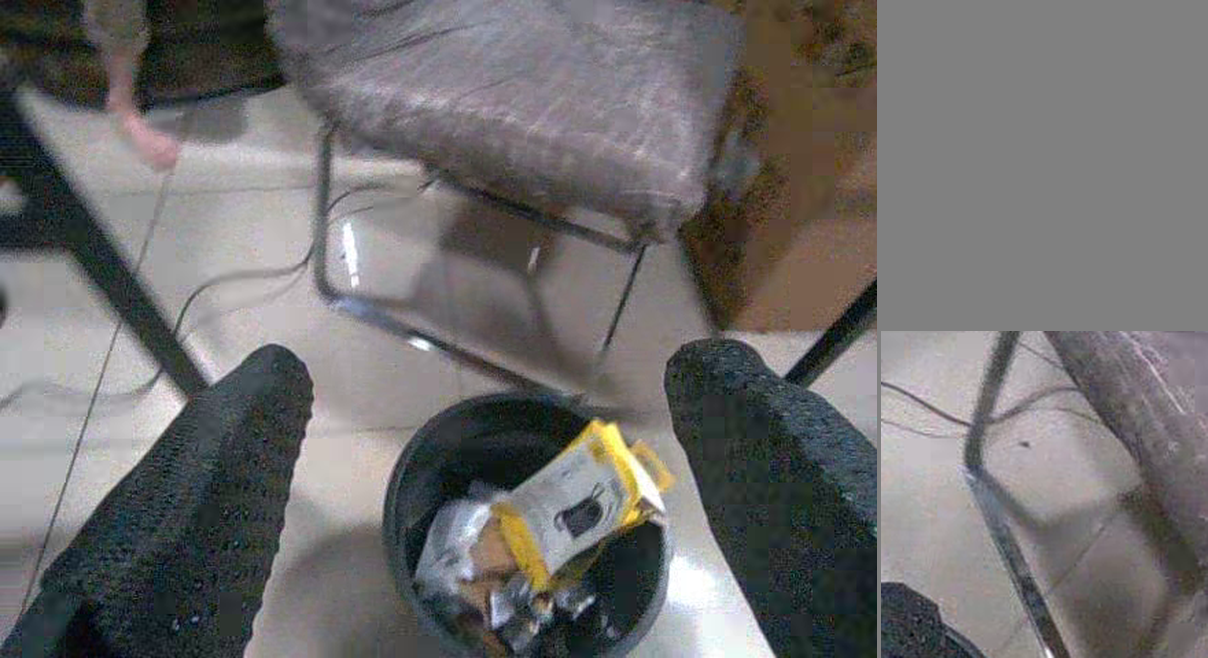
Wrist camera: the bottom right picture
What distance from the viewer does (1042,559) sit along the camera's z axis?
883mm

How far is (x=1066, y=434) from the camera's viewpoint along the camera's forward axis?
3.358ft

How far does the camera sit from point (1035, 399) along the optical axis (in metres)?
1.059

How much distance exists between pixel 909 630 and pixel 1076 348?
499 millimetres

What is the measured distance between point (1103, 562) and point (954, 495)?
0.223 meters

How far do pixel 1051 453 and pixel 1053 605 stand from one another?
252mm

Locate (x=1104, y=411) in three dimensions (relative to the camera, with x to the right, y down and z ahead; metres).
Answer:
(0.048, -0.066, 0.543)

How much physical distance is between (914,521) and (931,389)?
0.244 m

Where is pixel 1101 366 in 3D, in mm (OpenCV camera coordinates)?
(45, -100, 542)

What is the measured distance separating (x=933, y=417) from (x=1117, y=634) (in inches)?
16.57

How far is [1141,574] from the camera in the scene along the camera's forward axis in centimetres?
89.0

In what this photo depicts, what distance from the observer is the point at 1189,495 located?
1.528 ft

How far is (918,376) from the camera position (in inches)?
41.16

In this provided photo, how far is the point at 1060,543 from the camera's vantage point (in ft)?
2.962

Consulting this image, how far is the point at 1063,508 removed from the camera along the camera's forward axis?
0.938m

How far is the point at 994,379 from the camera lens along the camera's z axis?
805 millimetres

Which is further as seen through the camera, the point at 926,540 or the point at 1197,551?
the point at 926,540

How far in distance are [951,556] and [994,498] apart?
0.108 meters

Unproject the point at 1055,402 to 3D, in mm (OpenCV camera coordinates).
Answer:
(17, -141, 1061)
